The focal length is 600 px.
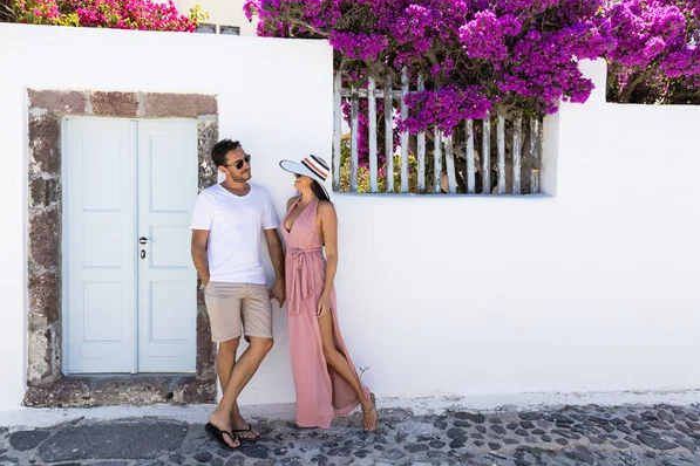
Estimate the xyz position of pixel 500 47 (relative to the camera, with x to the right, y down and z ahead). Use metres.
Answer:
(1.05, -1.30, 4.19)

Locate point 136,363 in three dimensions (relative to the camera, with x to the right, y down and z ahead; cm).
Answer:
(-155, 95, 436)

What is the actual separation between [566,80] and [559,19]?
53cm

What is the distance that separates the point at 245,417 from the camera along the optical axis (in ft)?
13.7

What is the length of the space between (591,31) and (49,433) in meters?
4.53

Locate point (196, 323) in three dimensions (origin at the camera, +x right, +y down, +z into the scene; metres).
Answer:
(-1.09, 0.64, 4.26)

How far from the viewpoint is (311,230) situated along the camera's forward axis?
378cm

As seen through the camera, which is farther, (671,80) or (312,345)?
(671,80)

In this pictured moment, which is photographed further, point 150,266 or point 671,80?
point 671,80

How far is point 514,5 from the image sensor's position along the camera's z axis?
4175mm

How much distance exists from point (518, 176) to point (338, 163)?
1.42 meters

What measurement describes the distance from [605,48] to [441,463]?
306cm

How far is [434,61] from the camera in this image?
455cm

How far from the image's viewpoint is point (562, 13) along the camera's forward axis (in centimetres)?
442

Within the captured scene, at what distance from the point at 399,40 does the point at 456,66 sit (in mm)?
592

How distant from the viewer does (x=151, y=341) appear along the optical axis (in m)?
4.37

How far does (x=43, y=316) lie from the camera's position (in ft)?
13.3

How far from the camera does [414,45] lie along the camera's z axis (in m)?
4.30

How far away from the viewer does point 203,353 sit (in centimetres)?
421

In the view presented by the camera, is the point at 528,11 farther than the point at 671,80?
No

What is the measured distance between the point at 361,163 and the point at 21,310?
8.95 feet
